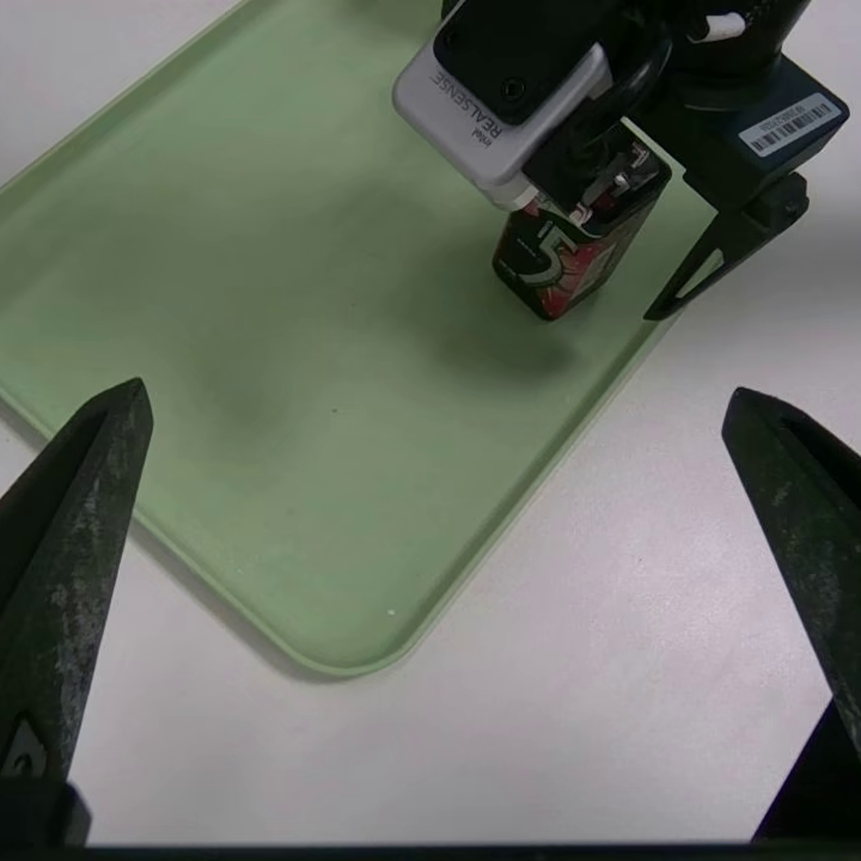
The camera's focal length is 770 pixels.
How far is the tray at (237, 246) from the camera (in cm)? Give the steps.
Real size ≈ 27.0 cm
Edges: (102, 112), (548, 469)
Size in the image = √((548 − 102)² + (469 − 112)²) = 571 px
Depth = focal length × real size / size in the image = 770 × 27.0 / 571 = 36.4 cm
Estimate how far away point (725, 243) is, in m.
0.252
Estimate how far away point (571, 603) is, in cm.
31.0
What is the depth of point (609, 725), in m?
0.294
